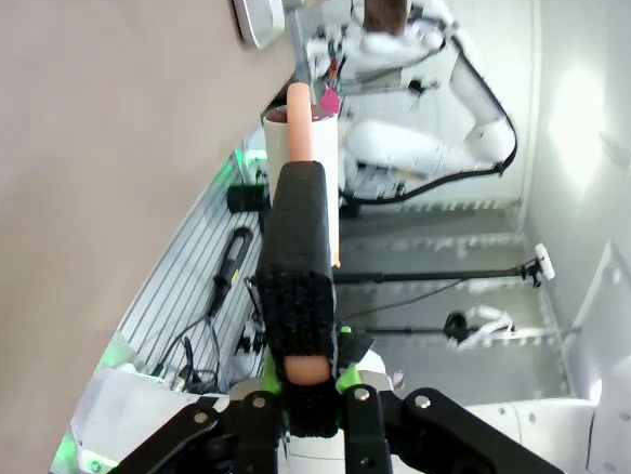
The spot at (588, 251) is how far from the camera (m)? Roughly 2.651 m from the viewpoint.
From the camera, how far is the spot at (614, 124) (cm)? 215.7 cm, roughly.
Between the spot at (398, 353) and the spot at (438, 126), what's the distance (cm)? I'd say 242.5 cm.
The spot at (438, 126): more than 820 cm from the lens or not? No.
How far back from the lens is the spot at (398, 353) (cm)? 311.0 cm from the camera.
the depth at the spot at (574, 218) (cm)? It's roughly 291.9 cm from the lens.
